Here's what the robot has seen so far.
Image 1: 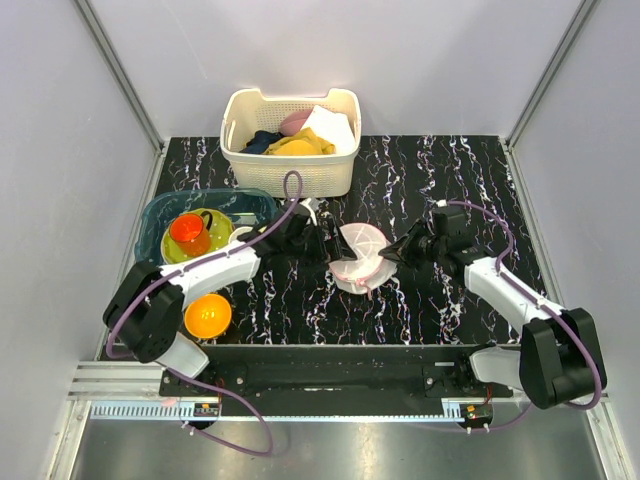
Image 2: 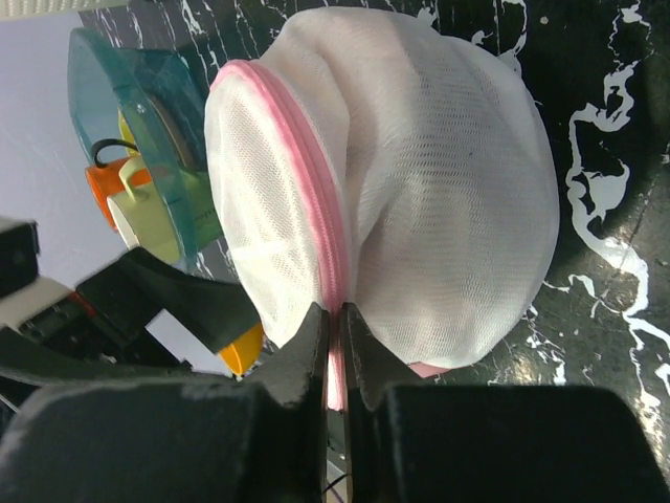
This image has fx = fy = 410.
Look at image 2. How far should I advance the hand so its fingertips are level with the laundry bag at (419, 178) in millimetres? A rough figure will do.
19 millimetres
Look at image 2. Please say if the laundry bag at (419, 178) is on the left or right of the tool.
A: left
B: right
B
